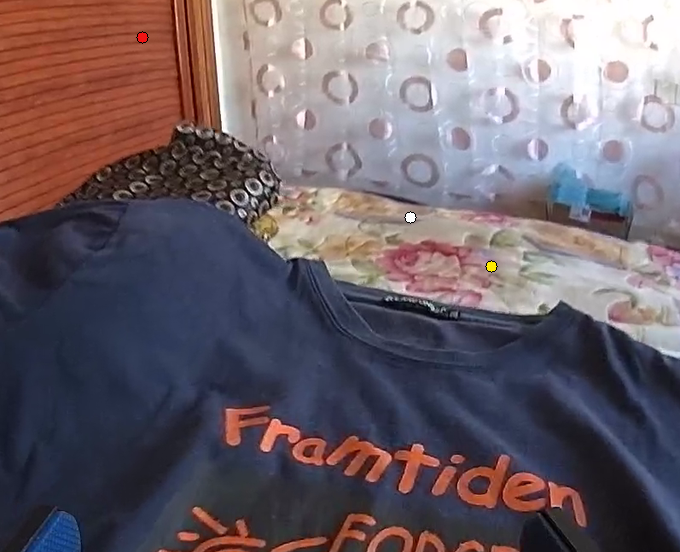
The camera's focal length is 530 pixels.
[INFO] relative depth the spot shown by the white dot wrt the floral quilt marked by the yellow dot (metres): 0.25
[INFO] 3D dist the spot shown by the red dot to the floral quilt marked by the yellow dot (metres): 0.96
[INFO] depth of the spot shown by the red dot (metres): 1.16
